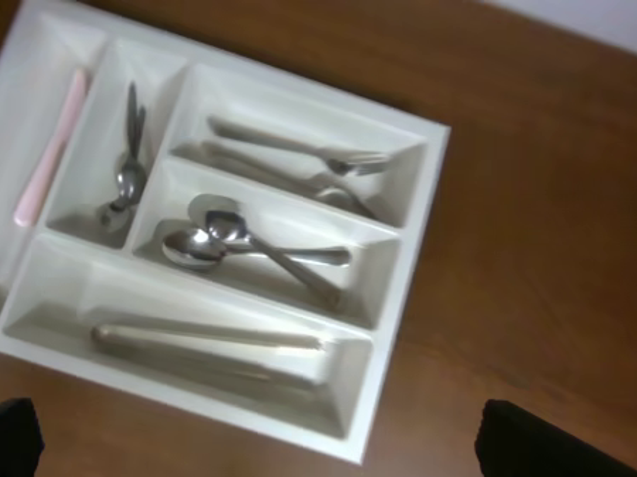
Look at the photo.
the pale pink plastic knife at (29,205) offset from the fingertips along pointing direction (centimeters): 37.1
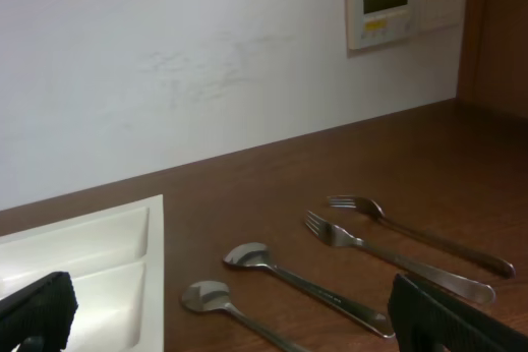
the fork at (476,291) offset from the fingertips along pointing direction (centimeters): 13.7
